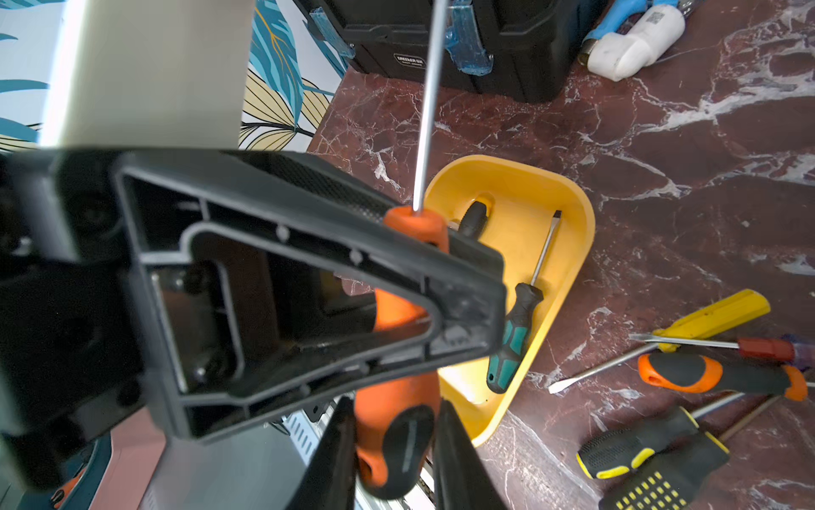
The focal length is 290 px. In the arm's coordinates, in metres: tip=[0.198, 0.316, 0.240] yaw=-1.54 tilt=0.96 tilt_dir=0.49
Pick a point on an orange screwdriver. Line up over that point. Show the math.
Orange screwdriver: at (397, 406)
Going straight down, the gripper lands at: (402, 414)
Error right in the image: about 0.012 m
Error up in the image: about 0.005 m
Image right, in the arm's axes = (cos(yaw), sin(yaw)) = (cos(-1.54), sin(-1.54)) = (0.031, -1.000)
Image up, in the arm's axes = (-sin(yaw), cos(yaw)) = (1.000, 0.031)
Move = error right * image right + error up * image up = 0.012 * (0.031, -1.000) + 0.005 * (1.000, 0.031) = (0.005, -0.012) m
Target = tip + move = (0.198, 0.316) + (0.005, -0.012) = (0.203, 0.304) m
Distance to move = sqrt(0.005^2 + (-0.012)^2) = 0.013 m
Lined up already (within 0.02 m)? 0.013 < 0.02, so yes
